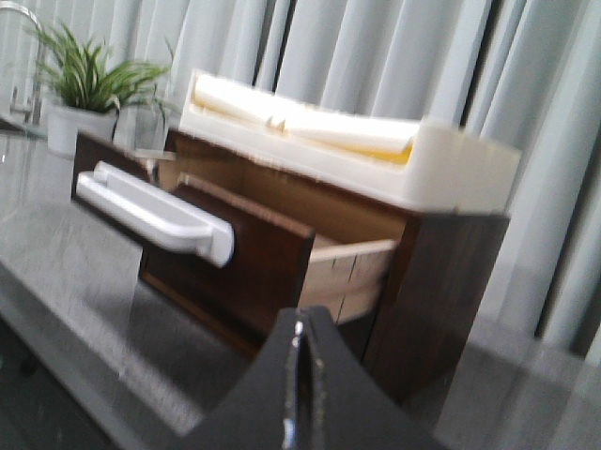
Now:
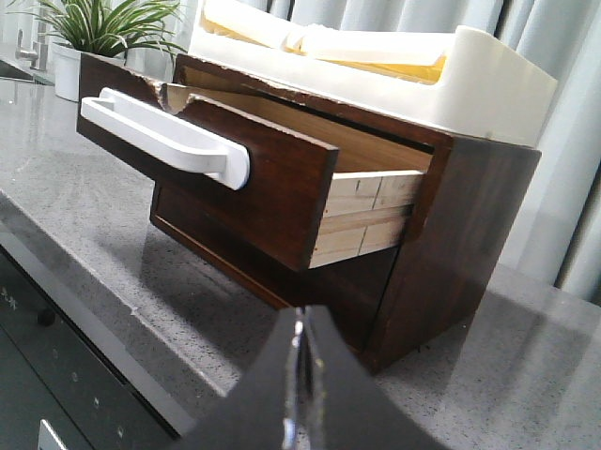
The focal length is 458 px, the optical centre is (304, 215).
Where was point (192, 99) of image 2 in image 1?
[181, 184]
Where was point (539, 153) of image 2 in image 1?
[508, 219]
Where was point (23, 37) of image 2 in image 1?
[18, 93]
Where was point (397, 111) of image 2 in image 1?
[371, 187]
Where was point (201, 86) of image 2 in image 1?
[191, 157]
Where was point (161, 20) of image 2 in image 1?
[154, 81]
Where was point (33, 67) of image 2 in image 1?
[26, 122]
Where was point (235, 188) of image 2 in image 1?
[219, 267]
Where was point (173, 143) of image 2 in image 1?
[164, 224]
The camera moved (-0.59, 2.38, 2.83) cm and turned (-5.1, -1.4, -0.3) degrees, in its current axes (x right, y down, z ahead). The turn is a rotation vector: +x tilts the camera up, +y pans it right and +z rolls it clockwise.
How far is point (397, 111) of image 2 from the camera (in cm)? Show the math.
Match in image 1: (371, 187)
Lens distortion: small
Corrected for the turn = (371, 187) rotated by (5.1, 1.4, 0.3) degrees = (383, 146)
Shift in y = 146 − 111 = 35 px
Pixels from centre = 146 − 215 = -69 px
Depth = (focal length × move down − pixels from centre × move ahead) / shift = (458 × 2.38 − (-69) × 2.83) / 35 = (1090.04 − (-195.27)) / 35 = 1285.31 / 35 = 36.7 cm
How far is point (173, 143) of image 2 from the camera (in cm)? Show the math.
Match in image 1: (164, 224)
Lens distortion: small
Corrected for the turn = (164, 224) rotated by (5.1, 1.4, 0.3) degrees = (176, 183)
Shift in y = 183 − 143 = 40 px
Pixels from centre = 183 − 215 = -32 px
Depth = (focal length × move down − pixels from centre × move ahead) / shift = (458 × 2.38 − (-32) × 2.83) / 40 = (1090.04 − (-90.56)) / 40 = 1180.6 / 40 = 29.5 cm
